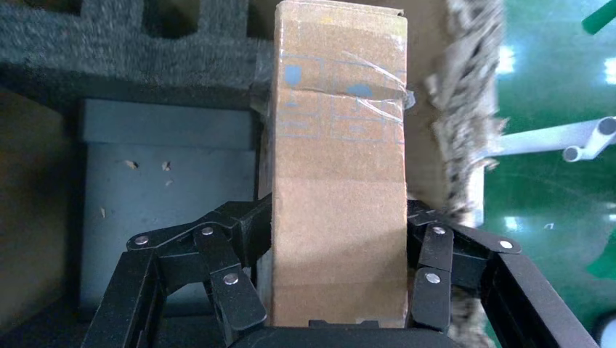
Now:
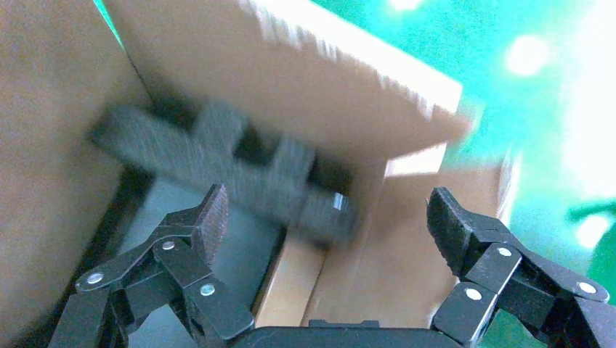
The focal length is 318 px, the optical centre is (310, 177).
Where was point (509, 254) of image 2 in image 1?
on the gripper
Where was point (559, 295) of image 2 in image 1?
on the gripper
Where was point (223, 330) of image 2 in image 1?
on the gripper
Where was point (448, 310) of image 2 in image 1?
on the gripper
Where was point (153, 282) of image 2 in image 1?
on the gripper
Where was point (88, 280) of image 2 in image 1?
on the gripper
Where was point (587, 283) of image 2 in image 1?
on the gripper
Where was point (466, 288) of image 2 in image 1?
on the gripper
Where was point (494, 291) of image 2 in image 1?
on the gripper
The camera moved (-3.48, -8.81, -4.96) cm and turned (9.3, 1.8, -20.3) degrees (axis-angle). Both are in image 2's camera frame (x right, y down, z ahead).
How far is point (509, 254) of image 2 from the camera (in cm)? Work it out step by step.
Same point in image 1: it moves with the camera, so can't triangulate
Depth ≈ 9.7 cm
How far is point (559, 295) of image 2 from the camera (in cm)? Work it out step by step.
Same point in image 1: it moves with the camera, so can't triangulate
Depth ≈ 8.6 cm
